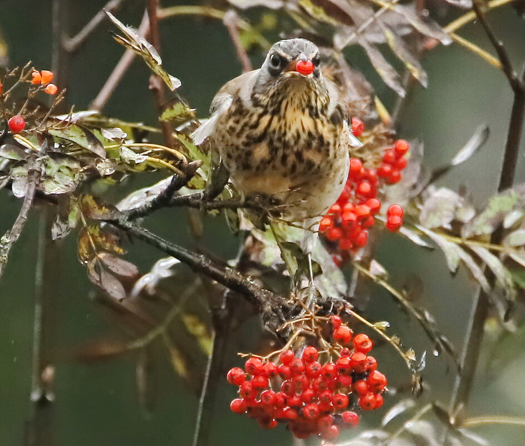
Sanity check: how long is the rowan berry cluster at <312, 387> really in inches? A rough figure will do. Use a full sentence.
The true length of the rowan berry cluster at <312, 387>, not its pixel size, is 3 inches.
Longest visible extent of the leaf at <143, 50> in inches? A rough figure will do. Use a full sentence.
A ruler laid along the leaf at <143, 50> would read about 2 inches.
how far away is the leaf at <143, 50> from the rowan berry cluster at <312, 387>
I need it in inches. A rough figure will do. Use a full sentence.
The rowan berry cluster at <312, 387> and the leaf at <143, 50> are 8 inches apart.
